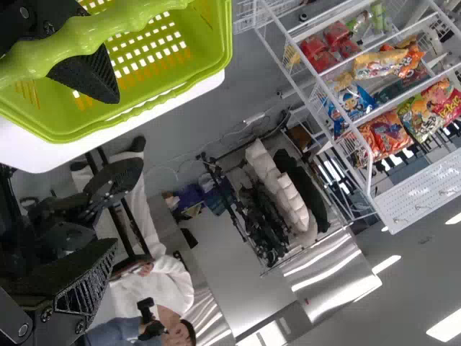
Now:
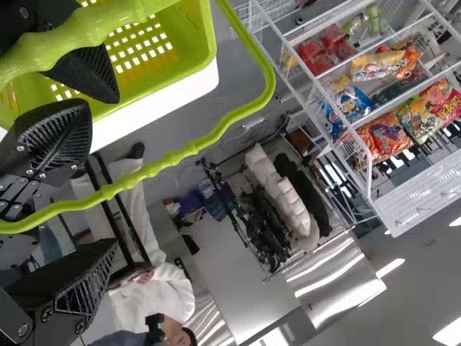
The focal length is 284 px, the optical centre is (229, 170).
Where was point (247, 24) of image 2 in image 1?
[251, 19]
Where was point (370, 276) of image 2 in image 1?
[366, 272]
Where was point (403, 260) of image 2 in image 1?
[399, 257]
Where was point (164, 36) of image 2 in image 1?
[178, 35]
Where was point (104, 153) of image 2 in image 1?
[105, 146]
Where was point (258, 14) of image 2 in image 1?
[262, 10]
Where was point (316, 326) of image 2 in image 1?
[312, 321]
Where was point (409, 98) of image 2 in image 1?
[411, 97]
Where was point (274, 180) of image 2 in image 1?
[274, 176]
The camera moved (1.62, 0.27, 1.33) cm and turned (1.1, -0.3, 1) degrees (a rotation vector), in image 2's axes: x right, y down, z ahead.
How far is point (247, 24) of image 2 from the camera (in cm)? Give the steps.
Same point in image 1: (251, 19)
Lens distortion: small
With the camera's turn undone = (251, 19) rotated by (-1.1, 0.3, -1) degrees = (250, 25)
Disparity in x = 250 − 247 = 3 px, too small to triangulate
Depth by eye ≈ 161.1 cm
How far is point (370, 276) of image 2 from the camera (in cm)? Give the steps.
Same point in image 1: (366, 272)
Lens distortion: small
With the camera's turn undone = (366, 272) rotated by (-1.1, 0.3, -1) degrees = (371, 276)
Disparity in x = 371 − 370 = 1 px, too small to triangulate
Depth by eye ≈ 346.5 cm
